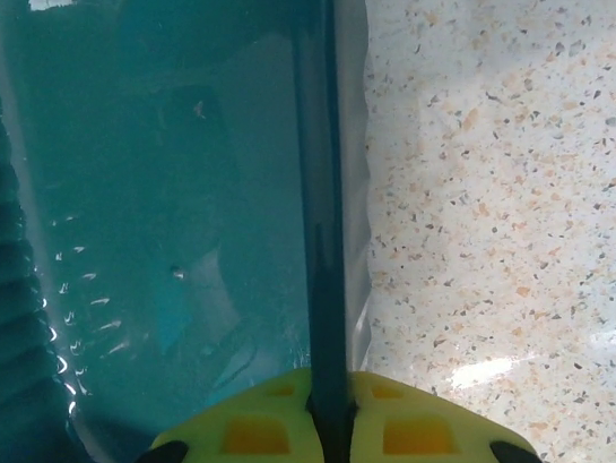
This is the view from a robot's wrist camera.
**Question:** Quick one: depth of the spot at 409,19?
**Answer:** 5.9 in

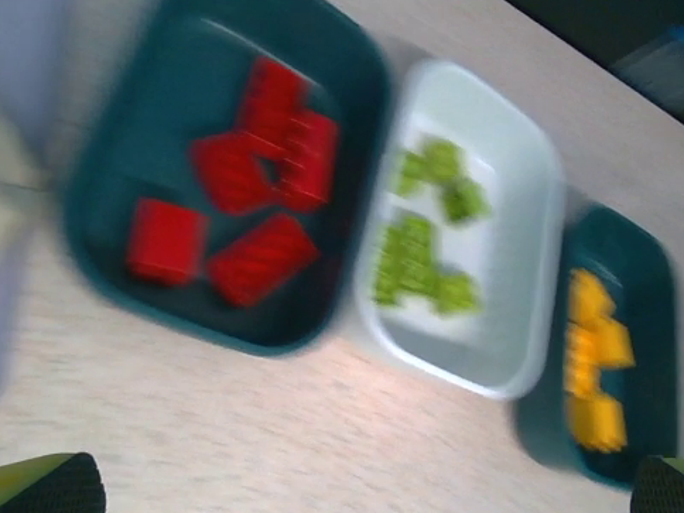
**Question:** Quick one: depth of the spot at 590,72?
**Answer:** 26.4 in

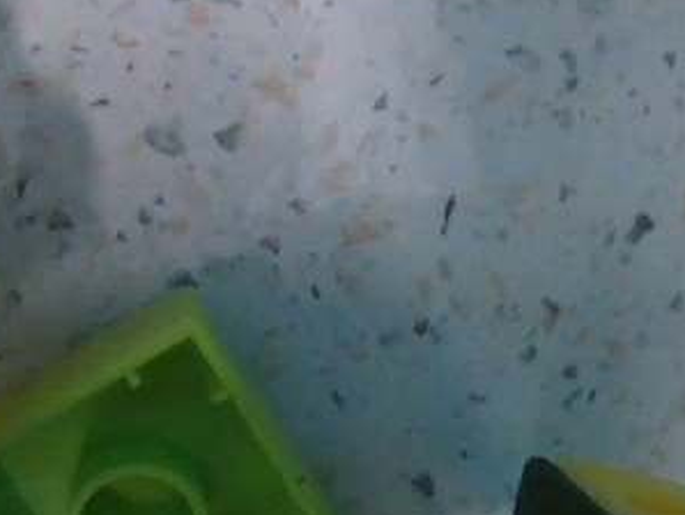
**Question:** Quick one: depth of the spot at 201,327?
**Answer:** 3.2 in

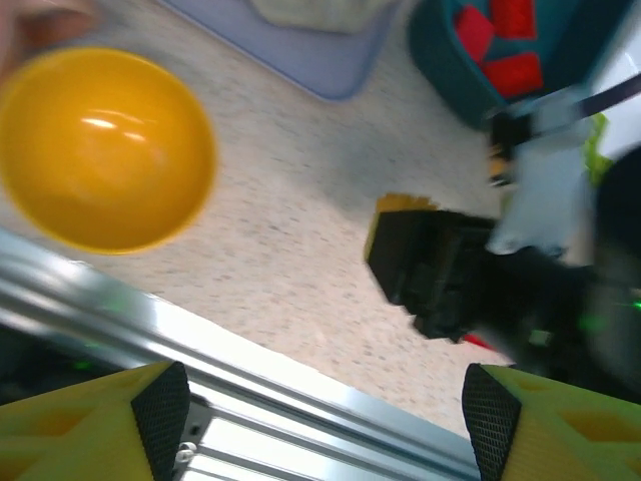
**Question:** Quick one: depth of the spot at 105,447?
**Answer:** 2.4 in

